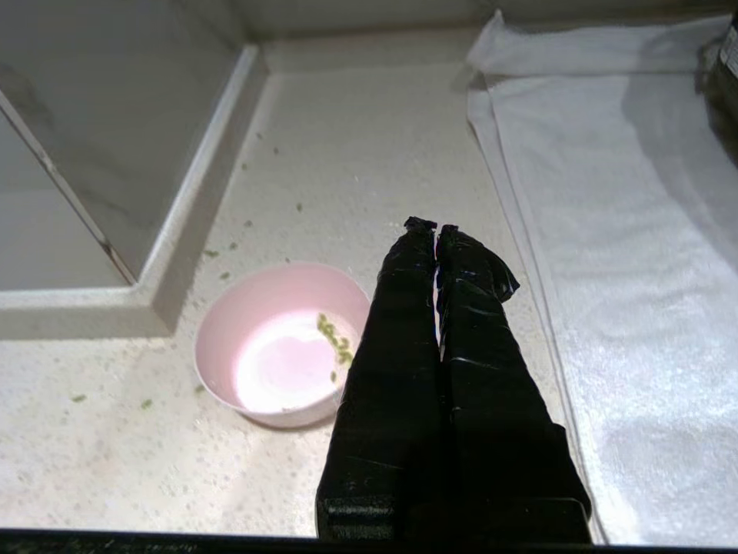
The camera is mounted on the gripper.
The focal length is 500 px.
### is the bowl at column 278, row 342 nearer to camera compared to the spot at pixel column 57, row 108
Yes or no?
No.

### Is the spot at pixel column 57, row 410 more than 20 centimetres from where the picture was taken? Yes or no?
Yes.

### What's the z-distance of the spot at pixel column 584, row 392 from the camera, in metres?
Roughly 0.325 metres.

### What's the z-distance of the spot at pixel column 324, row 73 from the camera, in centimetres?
Roughly 61.9 centimetres.

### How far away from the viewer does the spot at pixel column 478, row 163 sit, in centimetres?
Roughly 48.5 centimetres.

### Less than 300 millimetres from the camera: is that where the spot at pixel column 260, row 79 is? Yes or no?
No.

